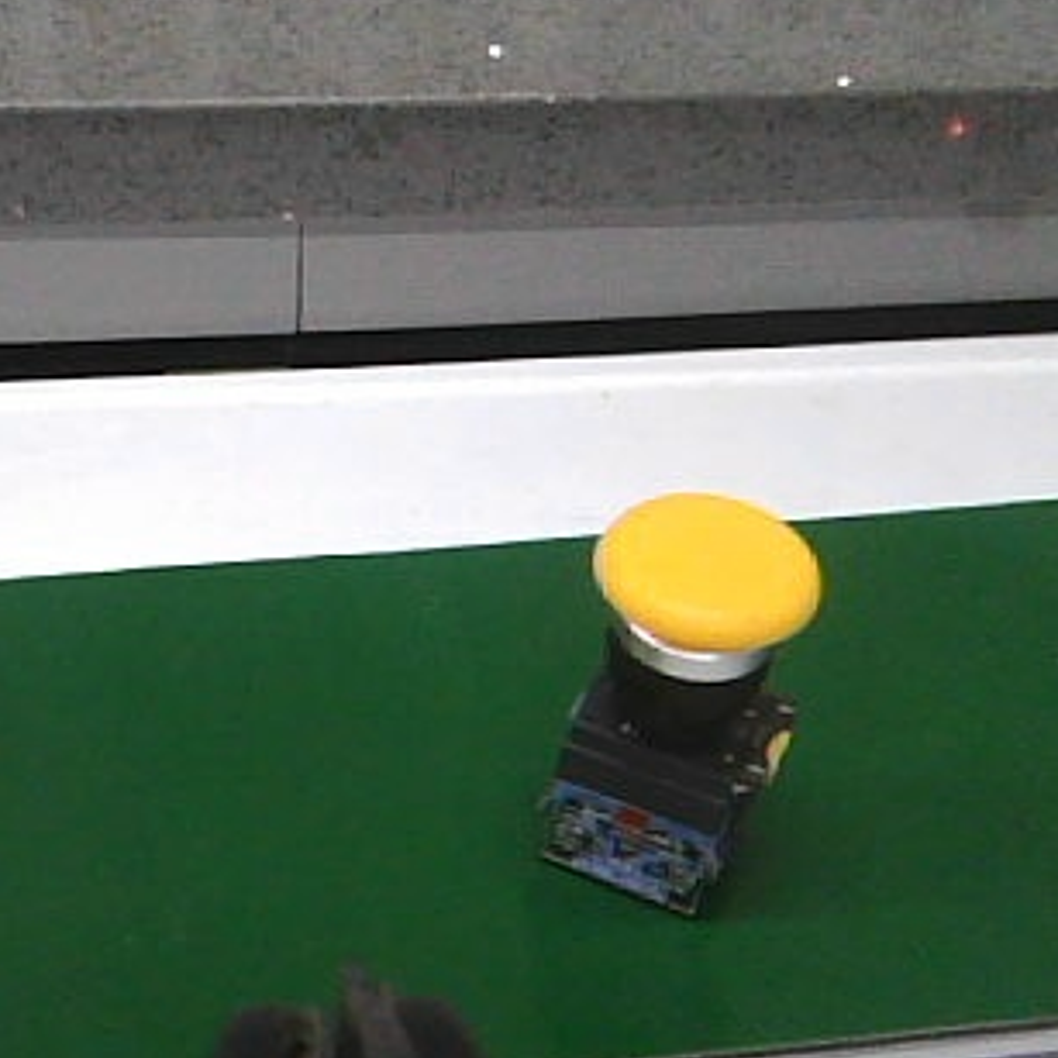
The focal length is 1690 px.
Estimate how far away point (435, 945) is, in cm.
32.0
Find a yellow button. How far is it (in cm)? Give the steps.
Pixel: (704, 570)
Edges: (594, 572), (818, 572)
Span in pixels = 818 - 594 = 224 px
Physical span ≈ 3.7 cm
Distance = focal length × physical span / span in pixels = 1690 × 3.7 / 224 = 27.9 cm
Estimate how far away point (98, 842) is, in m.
0.336
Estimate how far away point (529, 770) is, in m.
0.354
